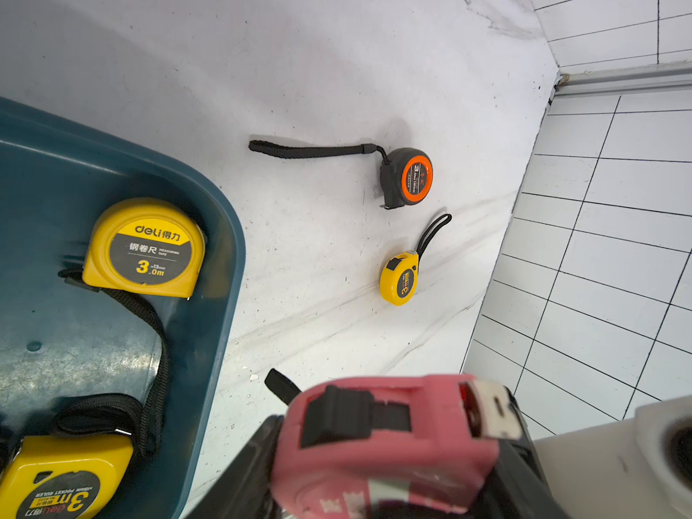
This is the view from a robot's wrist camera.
the point at (464, 71) range from camera (millimeters)	358
depth at the point at (453, 238) (millimeters)	459
depth diff the point at (345, 283) - the point at (319, 148) (millimeters)	71
the point at (464, 71) → the point at (345, 283) length (millimeters)	291
point-to-point distance the point at (319, 148)–the point at (545, 366) (millimeters)	592
camera depth of the point at (545, 366) (millimeters)	555
closer: the point at (211, 503) or the point at (113, 491)	point at (211, 503)
